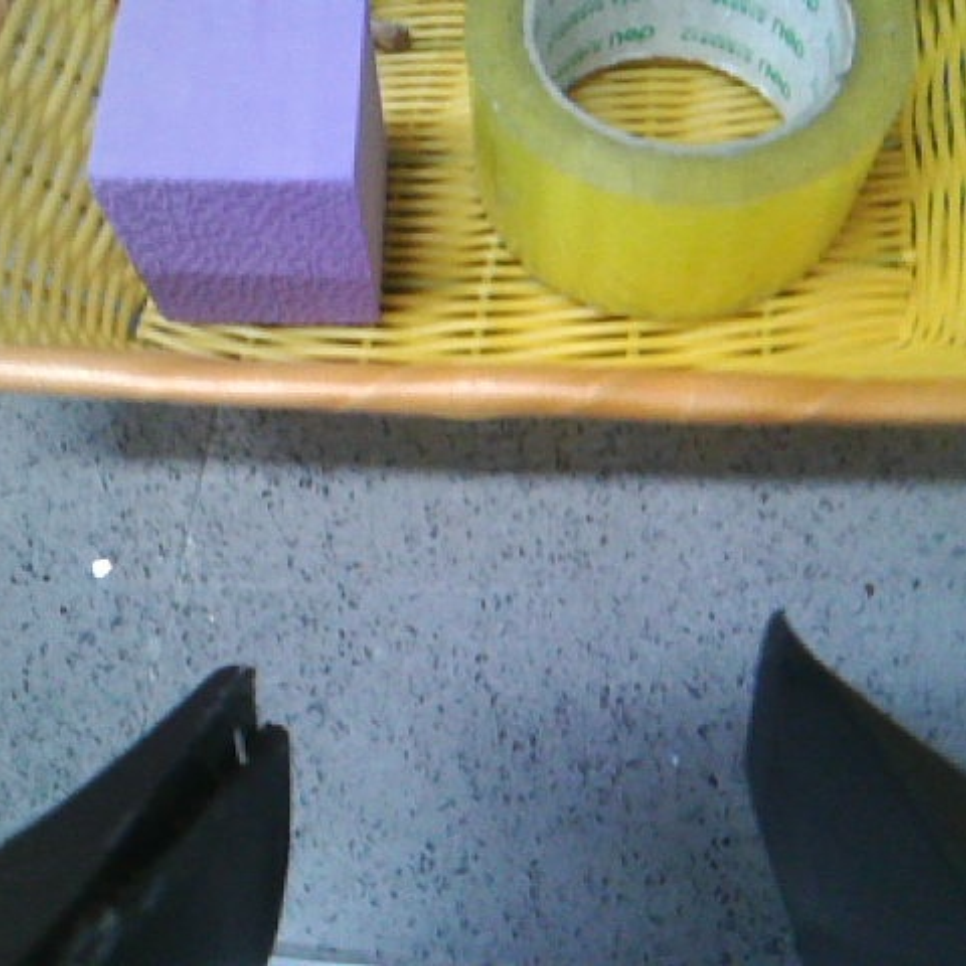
In the wrist-mounted camera's frame, is an up or a down shift needed to point at the woven yellow basket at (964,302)?
Up.
which direction should the robot hand go, and how much, to face the purple sponge block straight on
Measure in cm.
Left: 6 cm, up: 6 cm.
Is the woven yellow basket left or right of the gripper, and by how much in cm?
Right: 12 cm.
The purple sponge block — how far ahead of the fingertips along the approach axis in cm?
14 cm.
